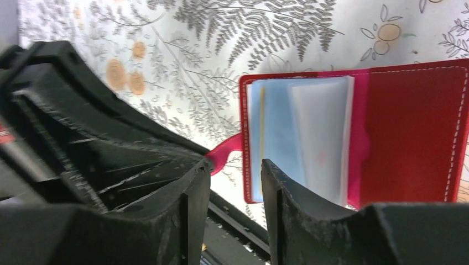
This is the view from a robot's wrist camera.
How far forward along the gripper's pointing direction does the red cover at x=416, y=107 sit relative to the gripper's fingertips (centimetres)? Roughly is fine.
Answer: 3
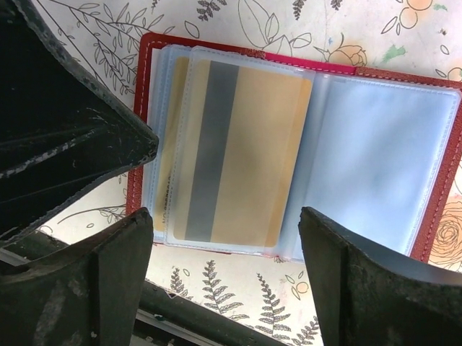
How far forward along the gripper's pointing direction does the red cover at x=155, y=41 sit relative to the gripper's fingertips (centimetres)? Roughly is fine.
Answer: 6
